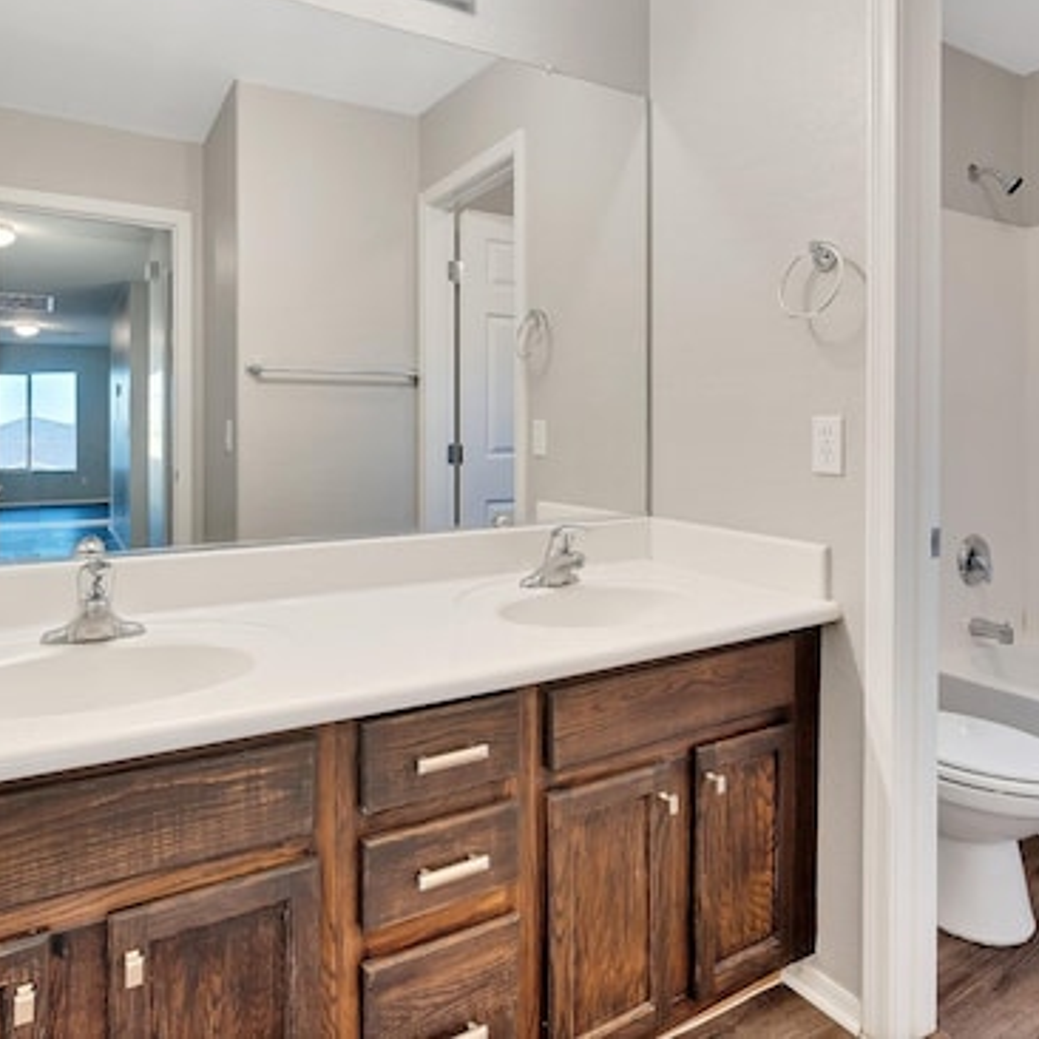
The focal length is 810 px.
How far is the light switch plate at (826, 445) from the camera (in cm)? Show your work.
Opposite edges: (828, 414), (828, 476)
Actual size ~ 12.2 cm
Apparent size = 476 - 414 = 62 px
Depth = focal length * actual size / apparent size = 810 * 12.2 / 62 = 159.4 cm
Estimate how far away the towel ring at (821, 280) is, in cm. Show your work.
Opposite edges: (782, 312), (846, 254)
Actual size ~ 17.0 cm
Apparent size = sqrt((846 - 782)**2 + (312 - 254)**2) = 86 px
Depth = focal length * actual size / apparent size = 810 * 17.0 / 86 = 160.1 cm
